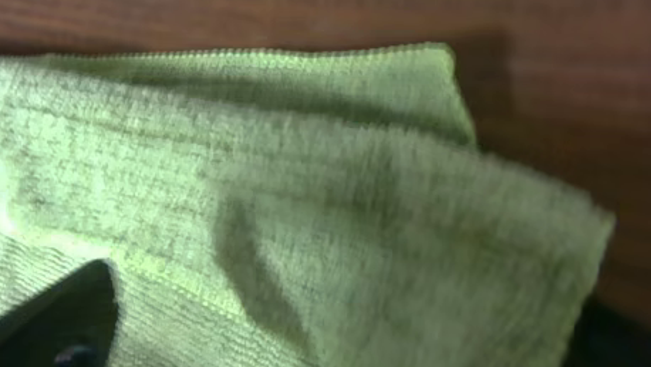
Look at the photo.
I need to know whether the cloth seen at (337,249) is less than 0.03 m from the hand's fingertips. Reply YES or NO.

YES.

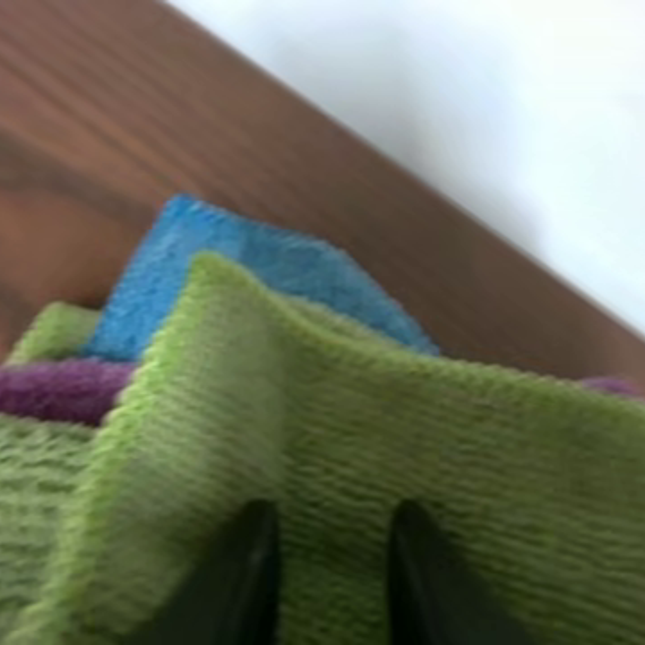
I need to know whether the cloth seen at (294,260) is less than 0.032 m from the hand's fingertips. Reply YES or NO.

NO.

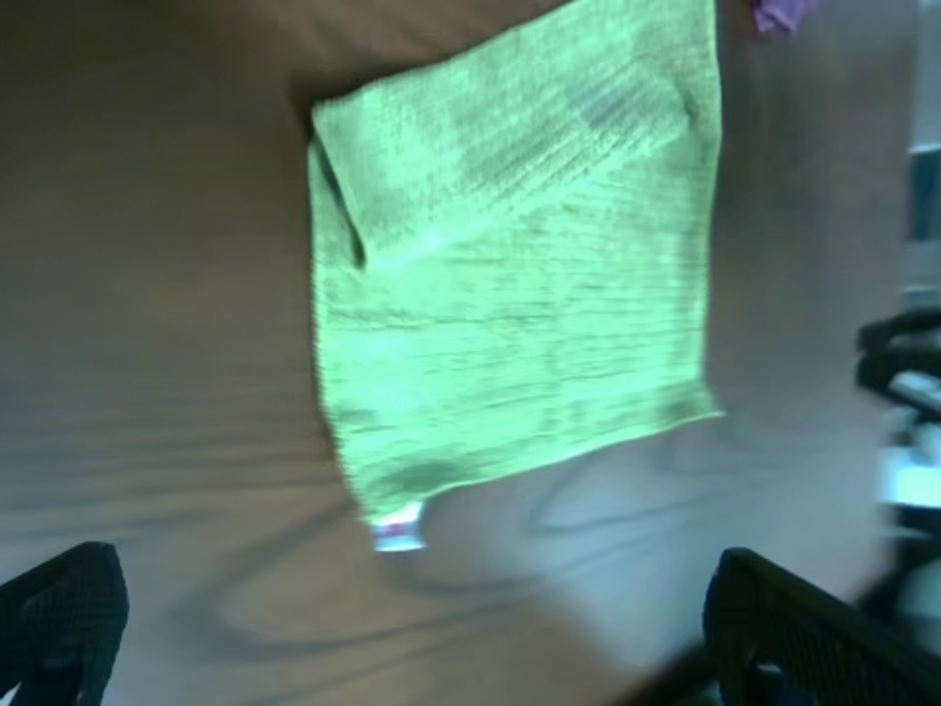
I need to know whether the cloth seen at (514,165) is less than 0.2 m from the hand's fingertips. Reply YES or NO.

NO.

